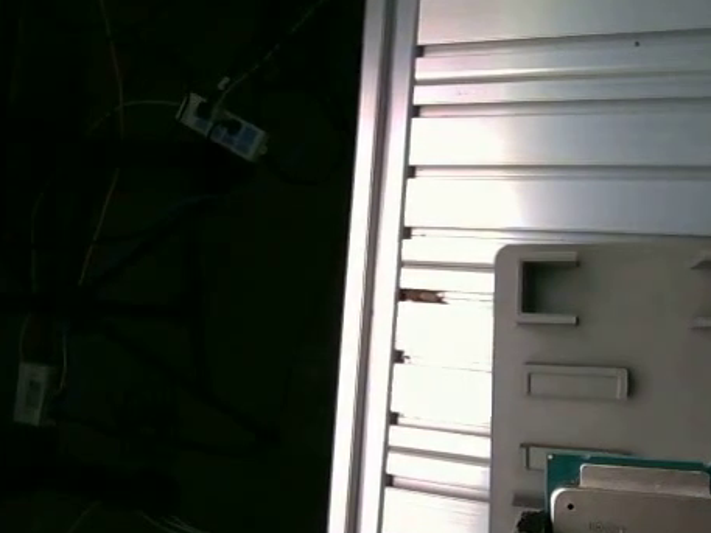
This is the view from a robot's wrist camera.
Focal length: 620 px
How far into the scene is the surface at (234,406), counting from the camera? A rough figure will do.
1.28 metres
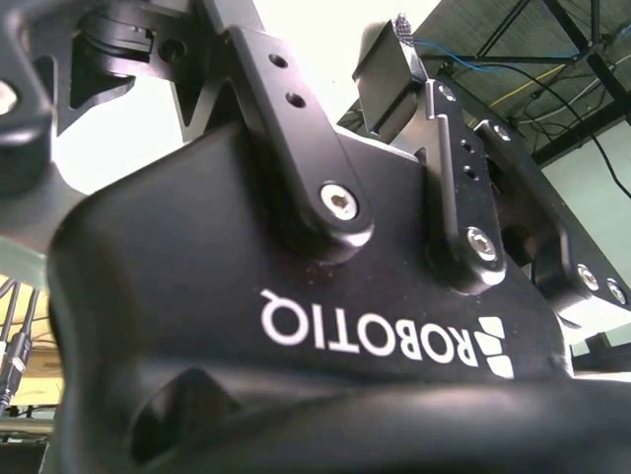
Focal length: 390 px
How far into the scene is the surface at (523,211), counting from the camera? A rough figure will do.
0.13 metres
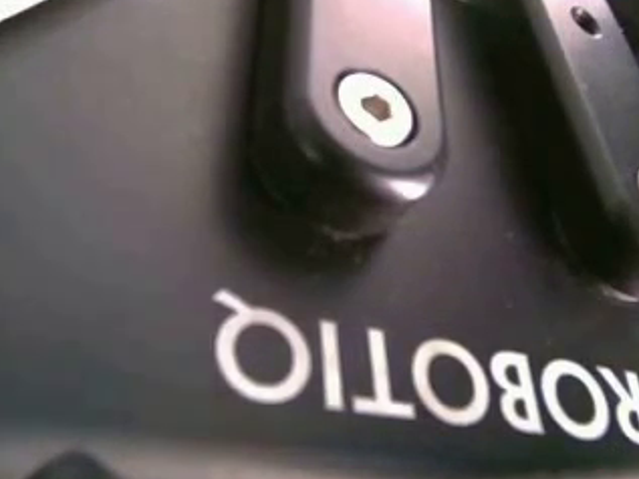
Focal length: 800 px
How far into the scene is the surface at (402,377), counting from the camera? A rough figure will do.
0.07 metres
